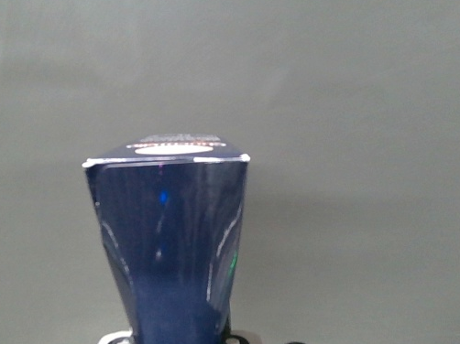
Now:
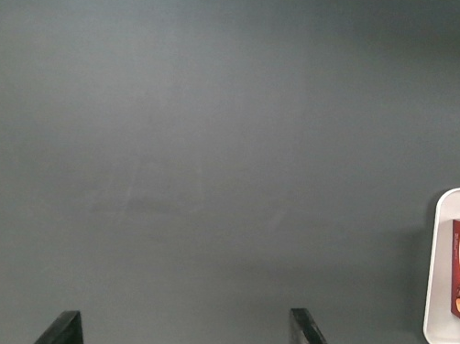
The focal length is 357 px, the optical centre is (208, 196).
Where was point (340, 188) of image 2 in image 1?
[378, 21]
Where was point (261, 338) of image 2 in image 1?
[255, 281]
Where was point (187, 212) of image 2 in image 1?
[115, 82]
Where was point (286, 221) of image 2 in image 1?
[288, 88]
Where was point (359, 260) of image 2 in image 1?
[404, 145]
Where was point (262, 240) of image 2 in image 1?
[250, 123]
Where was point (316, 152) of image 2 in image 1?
out of view
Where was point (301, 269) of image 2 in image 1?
[313, 168]
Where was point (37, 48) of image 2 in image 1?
out of view
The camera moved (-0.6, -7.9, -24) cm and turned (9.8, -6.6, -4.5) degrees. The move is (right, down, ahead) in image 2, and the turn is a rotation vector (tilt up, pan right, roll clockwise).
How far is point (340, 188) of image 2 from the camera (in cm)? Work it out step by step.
In image 1: (378, 21)
Lens distortion: small
With the camera's turn undone = (378, 21) rotated by (-9.8, 6.6, 4.5) degrees = (430, 98)
Shift in x = 430 − 340 = 90 px
Pixels from centre = 430 − 208 = 222 px
Depth = (focal length × move right − pixels from centre × move ahead) / shift = (357 × (-0.6) − 222 × (-24)) / 90 = (-214.2 − (-5328)) / 90 = 5113.8 / 90 = 56.8 cm
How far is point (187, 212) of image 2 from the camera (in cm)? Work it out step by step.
In image 1: (115, 82)
Lens distortion: small
With the camera's turn undone = (115, 82) rotated by (-9.8, 6.6, 4.5) degrees = (167, 143)
Shift in y = 143 − 212 = -69 px
Pixels from centre = 143 − 196 = -53 px
Depth = (focal length × move down − pixels from centre × move ahead) / shift = (357 × (-7.9) − (-53) × (-24)) / (-69) = (-2820.3 − 1272) / (-69) = -4092.3 / (-69) = 59.3 cm
